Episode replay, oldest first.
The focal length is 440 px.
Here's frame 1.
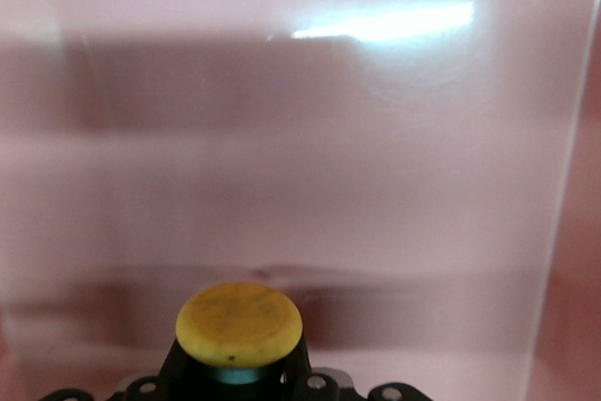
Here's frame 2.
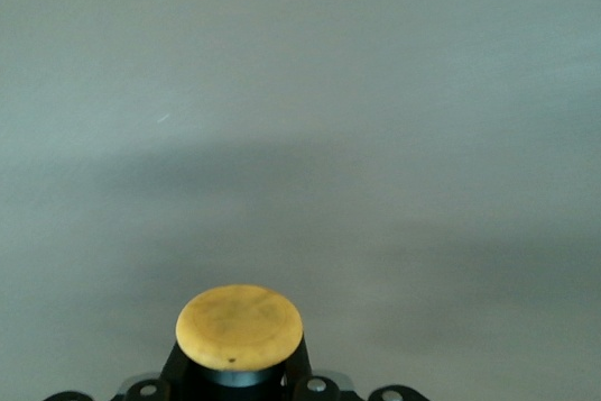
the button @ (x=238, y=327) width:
4.0 centimetres.
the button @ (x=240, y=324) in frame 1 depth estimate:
13.4 centimetres.
